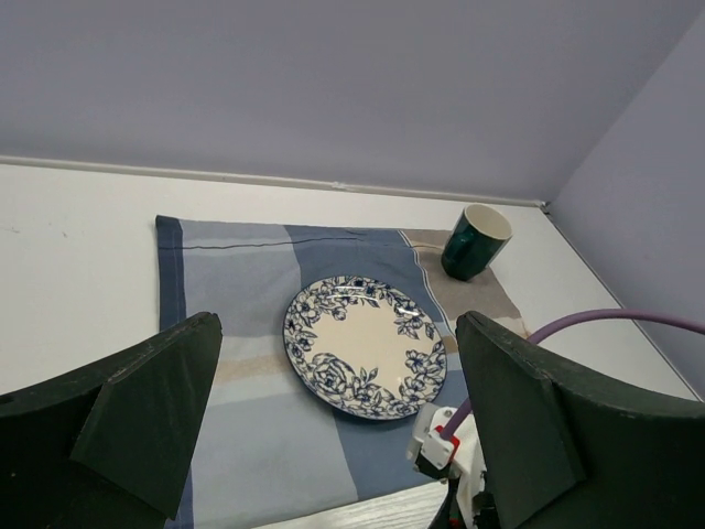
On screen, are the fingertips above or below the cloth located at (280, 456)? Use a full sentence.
The fingertips appear above the cloth located at (280, 456) in the shot.
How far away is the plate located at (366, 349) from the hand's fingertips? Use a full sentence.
The plate is located 40.9 cm from the end effector's fingertips.
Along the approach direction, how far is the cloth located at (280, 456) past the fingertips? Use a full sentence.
The fingertips would draw even with the cloth after a forward move of 4.5 cm.
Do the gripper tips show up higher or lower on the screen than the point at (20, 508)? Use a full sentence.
The gripper tips are higher in the camera image.
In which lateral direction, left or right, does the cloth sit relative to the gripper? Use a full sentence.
To grasp the cloth, the jaws have to slide left.
